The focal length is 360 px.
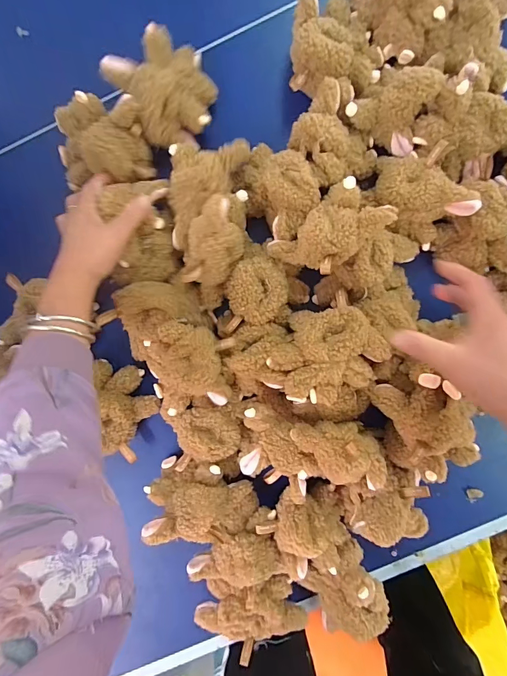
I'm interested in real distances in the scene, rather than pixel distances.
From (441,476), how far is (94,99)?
599 mm

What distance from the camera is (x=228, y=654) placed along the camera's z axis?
20.62 inches

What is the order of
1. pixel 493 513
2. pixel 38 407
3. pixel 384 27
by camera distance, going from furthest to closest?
pixel 493 513
pixel 384 27
pixel 38 407

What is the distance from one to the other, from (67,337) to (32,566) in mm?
195

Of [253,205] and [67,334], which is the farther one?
[253,205]

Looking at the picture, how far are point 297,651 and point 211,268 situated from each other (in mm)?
539

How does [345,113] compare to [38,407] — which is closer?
[38,407]

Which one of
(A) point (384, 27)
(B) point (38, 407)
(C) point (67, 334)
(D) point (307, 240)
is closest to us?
(B) point (38, 407)

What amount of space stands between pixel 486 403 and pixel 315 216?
9.61 inches

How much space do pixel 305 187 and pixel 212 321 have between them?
0.20m

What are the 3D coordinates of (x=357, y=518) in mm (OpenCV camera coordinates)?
(127, 219, 441)

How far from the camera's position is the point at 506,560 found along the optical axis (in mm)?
871

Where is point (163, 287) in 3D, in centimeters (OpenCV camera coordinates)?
(-11.0, -6.1, 44.3)

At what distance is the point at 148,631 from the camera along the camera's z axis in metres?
0.52

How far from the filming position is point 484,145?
432 millimetres

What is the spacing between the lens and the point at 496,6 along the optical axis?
16.18 inches

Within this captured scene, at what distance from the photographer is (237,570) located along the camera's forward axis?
1.464 feet

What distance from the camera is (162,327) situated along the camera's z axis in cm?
43.2

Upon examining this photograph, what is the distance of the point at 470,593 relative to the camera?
73.1 cm

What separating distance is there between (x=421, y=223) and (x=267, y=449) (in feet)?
1.07

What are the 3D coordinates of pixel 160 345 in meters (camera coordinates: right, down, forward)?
(-0.118, 0.010, 0.460)

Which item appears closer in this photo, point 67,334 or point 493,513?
point 67,334

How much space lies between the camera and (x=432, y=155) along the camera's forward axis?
1.374ft
